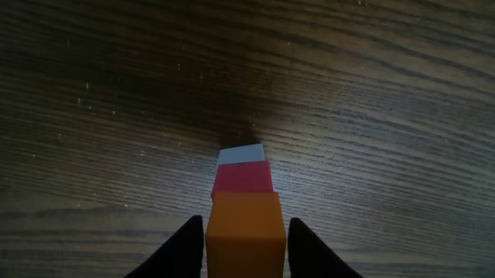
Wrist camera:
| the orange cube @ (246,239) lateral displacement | 0.2 cm right. |
